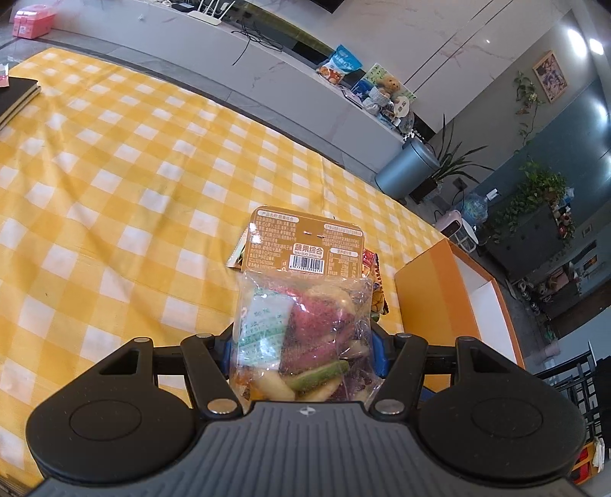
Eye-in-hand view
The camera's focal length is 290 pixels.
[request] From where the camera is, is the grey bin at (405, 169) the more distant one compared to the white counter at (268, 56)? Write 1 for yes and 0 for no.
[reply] 1
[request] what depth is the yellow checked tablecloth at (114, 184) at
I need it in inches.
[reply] ~9.9 inches
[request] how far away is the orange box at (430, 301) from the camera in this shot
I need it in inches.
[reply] ~15.3 inches
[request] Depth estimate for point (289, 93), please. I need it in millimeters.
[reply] ~1452 millimeters
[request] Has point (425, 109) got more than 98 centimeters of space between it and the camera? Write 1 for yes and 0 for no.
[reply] 1
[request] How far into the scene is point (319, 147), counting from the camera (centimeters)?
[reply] ~159.4 centimeters
